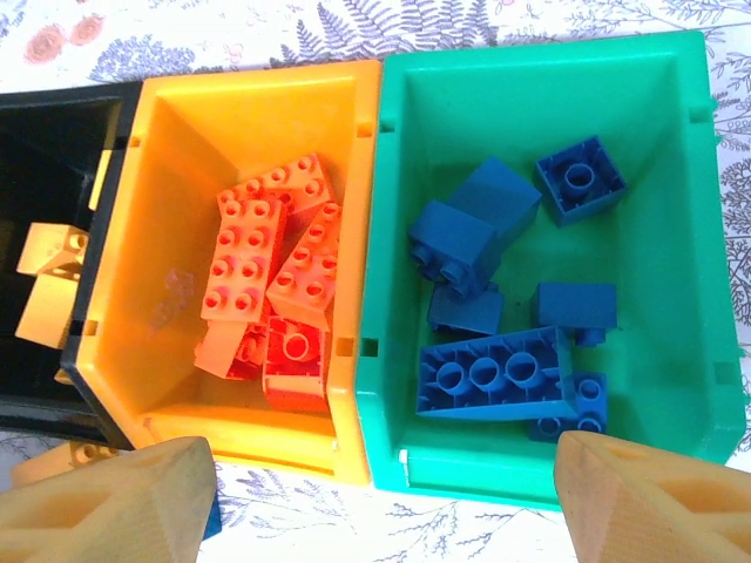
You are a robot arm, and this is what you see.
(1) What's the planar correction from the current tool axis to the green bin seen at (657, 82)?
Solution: right: 11 centimetres, up: 7 centimetres
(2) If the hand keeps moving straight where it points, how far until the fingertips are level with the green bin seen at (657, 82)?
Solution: roughly 12 centimetres
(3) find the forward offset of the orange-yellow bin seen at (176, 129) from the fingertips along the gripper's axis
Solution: roughly 17 centimetres
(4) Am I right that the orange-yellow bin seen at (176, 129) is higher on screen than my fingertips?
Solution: yes
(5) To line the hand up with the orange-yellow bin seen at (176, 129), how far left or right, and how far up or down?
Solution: left: 10 centimetres, up: 4 centimetres
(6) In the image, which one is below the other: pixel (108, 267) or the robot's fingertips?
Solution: the robot's fingertips
